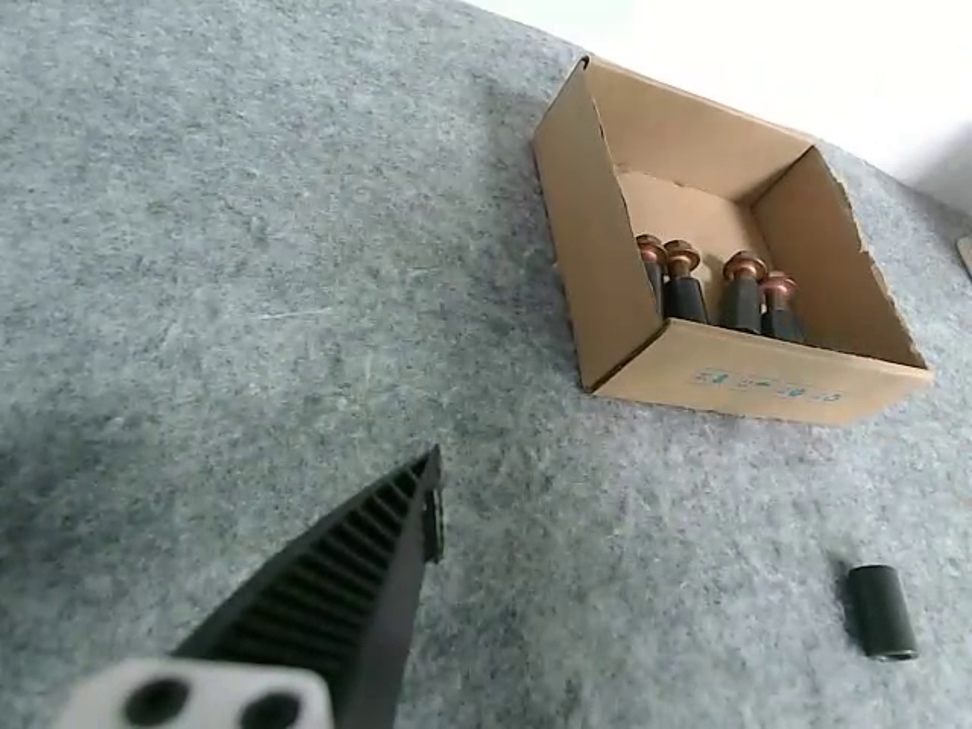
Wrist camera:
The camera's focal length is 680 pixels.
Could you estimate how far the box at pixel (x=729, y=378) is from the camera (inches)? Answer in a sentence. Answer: It's about 11 inches away.
